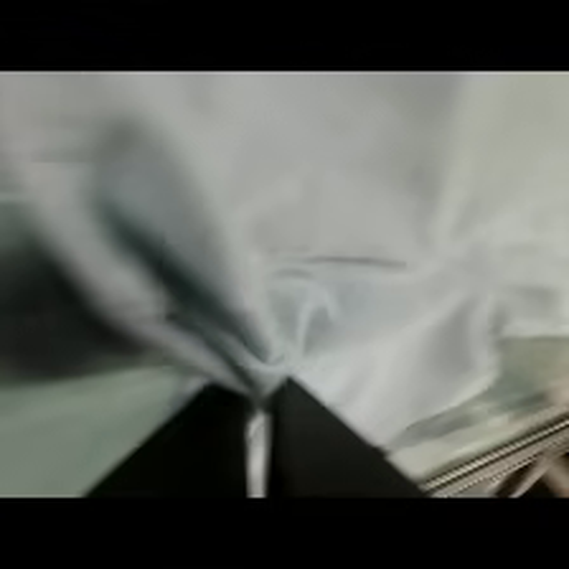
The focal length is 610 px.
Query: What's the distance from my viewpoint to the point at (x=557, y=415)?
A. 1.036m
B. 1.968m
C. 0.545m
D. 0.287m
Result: C
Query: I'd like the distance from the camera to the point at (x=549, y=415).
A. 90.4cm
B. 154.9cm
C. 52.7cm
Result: C
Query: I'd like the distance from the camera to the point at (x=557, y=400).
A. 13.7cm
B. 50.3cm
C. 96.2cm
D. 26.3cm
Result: B
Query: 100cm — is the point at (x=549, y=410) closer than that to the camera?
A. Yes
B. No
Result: A
